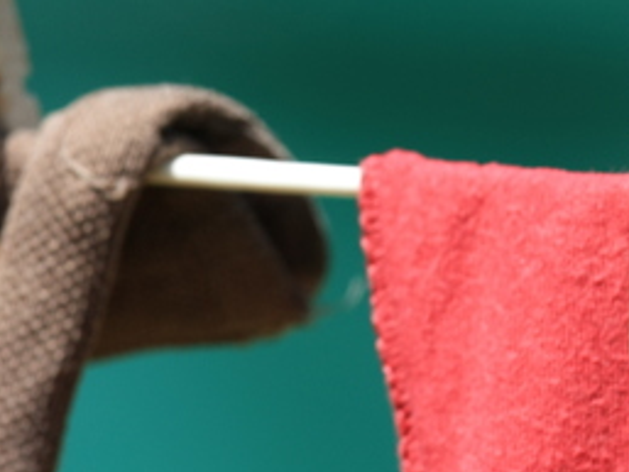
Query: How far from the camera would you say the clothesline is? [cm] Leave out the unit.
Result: 28.7
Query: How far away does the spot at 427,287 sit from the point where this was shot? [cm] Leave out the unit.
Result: 27.2
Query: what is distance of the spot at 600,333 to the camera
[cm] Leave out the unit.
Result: 26.0
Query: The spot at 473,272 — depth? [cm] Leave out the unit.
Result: 27.0
